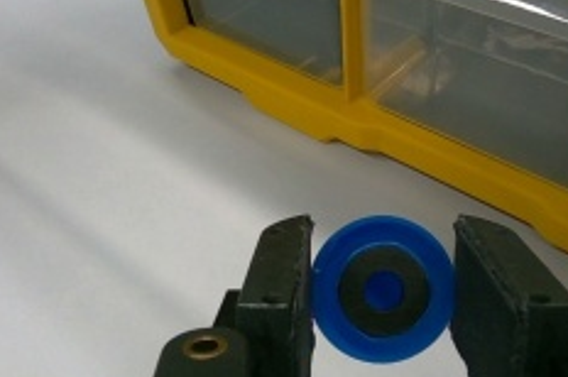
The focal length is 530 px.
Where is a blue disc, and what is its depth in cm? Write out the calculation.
Pixel: (380, 233)
Endpoints: (381, 216), (381, 361)
Size in the image = 361 - 216 = 145 px
Real size ~ 2.4 cm
Distance = focal length * real size / size in the image = 530 * 2.4 / 145 = 8.8 cm
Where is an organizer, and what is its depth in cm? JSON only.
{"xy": [490, 55], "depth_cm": 19.4}
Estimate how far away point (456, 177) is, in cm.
22.9
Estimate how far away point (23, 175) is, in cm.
26.5
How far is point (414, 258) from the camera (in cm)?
8.8
